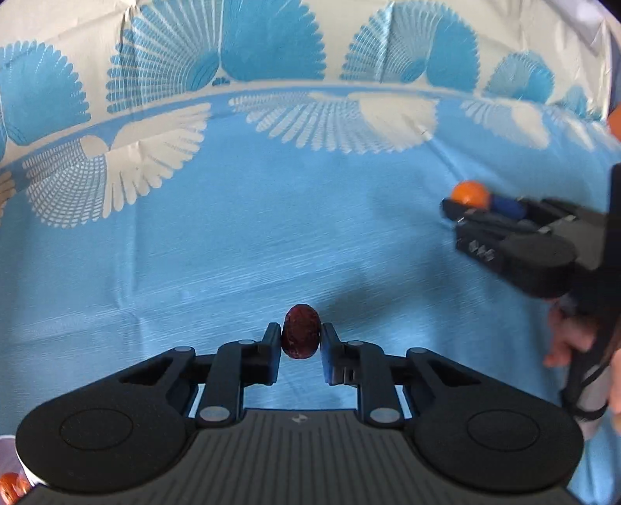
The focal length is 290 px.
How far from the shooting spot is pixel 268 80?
0.986 feet

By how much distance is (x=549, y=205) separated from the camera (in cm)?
16.9

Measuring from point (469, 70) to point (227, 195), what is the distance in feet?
1.427

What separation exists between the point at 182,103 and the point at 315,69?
16.5 centimetres

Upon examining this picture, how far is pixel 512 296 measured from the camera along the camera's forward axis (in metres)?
0.189

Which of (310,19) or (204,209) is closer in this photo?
(204,209)

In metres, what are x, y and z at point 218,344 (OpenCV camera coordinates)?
(-0.055, 0.055, 0.163)

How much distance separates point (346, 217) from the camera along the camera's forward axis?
0.721 ft

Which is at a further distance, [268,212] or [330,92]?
[330,92]

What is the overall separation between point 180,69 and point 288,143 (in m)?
0.158

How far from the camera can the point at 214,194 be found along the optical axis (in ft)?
0.744

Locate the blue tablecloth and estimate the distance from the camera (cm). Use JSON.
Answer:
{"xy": [232, 240], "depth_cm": 20.4}

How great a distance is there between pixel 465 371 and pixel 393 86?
0.388 meters

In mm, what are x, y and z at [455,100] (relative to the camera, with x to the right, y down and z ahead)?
(215, -224, 347)

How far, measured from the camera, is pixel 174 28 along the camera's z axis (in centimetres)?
21.5

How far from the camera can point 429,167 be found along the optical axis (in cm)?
26.0

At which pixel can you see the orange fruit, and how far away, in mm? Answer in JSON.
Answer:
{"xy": [470, 192], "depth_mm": 211}

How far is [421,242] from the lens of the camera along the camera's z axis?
0.693ft

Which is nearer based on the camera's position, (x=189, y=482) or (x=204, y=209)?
(x=189, y=482)
